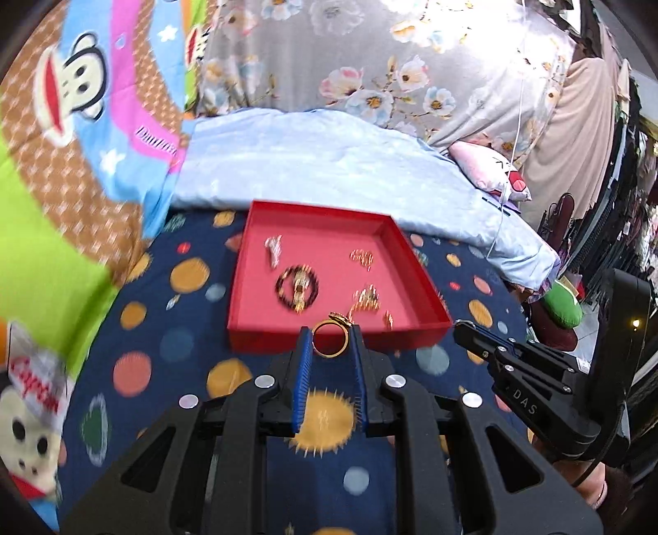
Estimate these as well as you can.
So how far away from us is the spot at pixel (x=497, y=384) in this picture? No need to be exact.
=> 4 inches
For this image, determine the depth of the spot at pixel (x=336, y=461). No need to be exact.
=> 7 inches
Which is nearer in depth, the spot at pixel (x=217, y=91) or the spot at pixel (x=432, y=195)?
=> The spot at pixel (x=432, y=195)
